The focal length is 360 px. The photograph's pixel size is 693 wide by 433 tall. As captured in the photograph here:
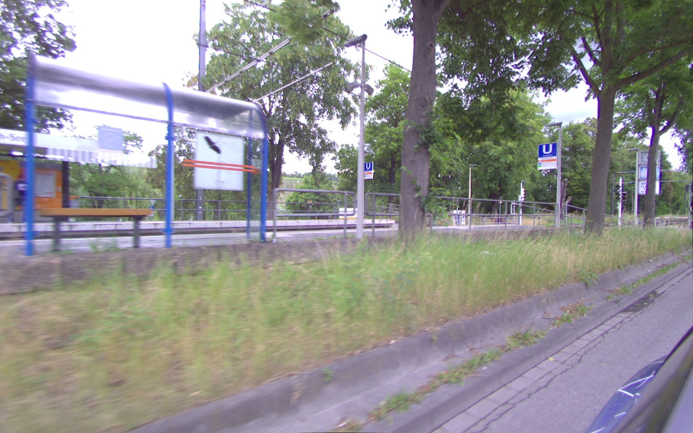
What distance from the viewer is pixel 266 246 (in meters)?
5.72

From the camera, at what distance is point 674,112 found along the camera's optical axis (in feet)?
56.0

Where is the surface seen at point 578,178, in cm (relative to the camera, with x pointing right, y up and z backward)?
(3090, 425, -4691)

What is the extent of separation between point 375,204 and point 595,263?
14.1ft

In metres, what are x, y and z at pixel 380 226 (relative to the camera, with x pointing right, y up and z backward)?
(1.15, -0.41, -10.62)

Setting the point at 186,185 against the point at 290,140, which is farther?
the point at 186,185

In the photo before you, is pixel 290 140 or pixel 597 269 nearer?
pixel 597 269

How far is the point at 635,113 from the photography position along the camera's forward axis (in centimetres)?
1666

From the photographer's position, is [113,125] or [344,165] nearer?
[113,125]

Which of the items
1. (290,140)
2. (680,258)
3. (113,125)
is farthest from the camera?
(290,140)

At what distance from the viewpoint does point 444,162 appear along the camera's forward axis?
94.0 ft

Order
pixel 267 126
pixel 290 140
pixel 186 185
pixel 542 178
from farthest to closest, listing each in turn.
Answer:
1. pixel 542 178
2. pixel 186 185
3. pixel 290 140
4. pixel 267 126

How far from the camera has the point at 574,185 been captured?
155ft

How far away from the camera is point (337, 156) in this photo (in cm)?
2703

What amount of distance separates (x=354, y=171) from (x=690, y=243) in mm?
18536

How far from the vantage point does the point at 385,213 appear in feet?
25.5

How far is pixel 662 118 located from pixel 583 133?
36801 millimetres

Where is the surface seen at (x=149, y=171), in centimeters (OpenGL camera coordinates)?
(-269, 55, -502)

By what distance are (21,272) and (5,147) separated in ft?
36.8

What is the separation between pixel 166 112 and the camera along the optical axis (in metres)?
5.02

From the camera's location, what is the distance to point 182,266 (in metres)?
4.88

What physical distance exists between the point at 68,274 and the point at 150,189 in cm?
142

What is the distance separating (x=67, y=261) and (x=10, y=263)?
49 cm
